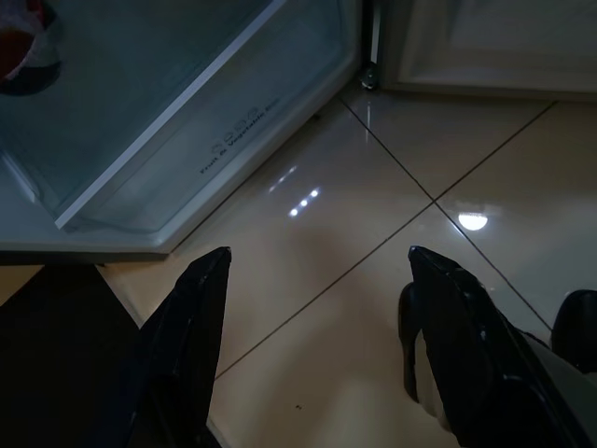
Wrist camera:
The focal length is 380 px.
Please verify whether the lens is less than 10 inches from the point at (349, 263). no
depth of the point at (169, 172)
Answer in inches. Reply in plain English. The distance between the lens and the point at (169, 172) is 18.9 inches.
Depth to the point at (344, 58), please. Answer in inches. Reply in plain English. From the lens, the point at (344, 58) is about 21.9 inches away.
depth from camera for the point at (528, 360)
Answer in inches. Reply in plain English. The distance between the camera and the point at (528, 360) comes out to 2.6 inches.
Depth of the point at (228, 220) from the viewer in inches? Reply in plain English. From where the picture was taken, the point at (228, 220) is about 25.6 inches away.
